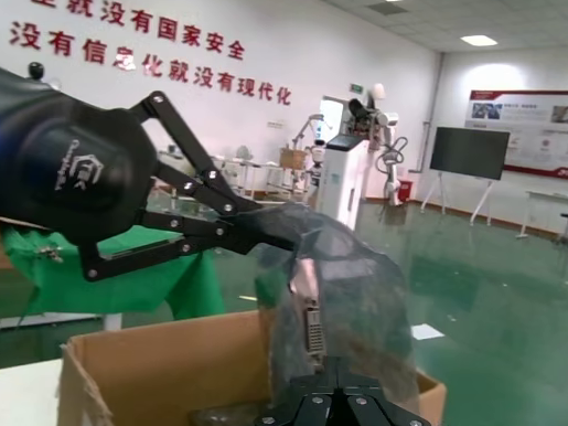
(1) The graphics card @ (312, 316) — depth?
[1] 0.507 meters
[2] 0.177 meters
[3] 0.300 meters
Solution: 2
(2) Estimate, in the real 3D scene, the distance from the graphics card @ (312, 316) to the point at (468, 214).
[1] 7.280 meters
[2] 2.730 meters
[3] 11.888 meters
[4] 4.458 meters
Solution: 1
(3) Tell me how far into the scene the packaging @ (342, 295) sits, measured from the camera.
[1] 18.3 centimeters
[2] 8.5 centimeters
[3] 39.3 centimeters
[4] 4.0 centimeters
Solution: 1
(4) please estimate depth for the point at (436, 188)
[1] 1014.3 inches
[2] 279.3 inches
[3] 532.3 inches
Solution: 2
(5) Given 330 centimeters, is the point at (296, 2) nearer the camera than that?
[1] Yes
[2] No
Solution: 2
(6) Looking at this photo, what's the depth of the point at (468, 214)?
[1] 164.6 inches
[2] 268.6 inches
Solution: 2
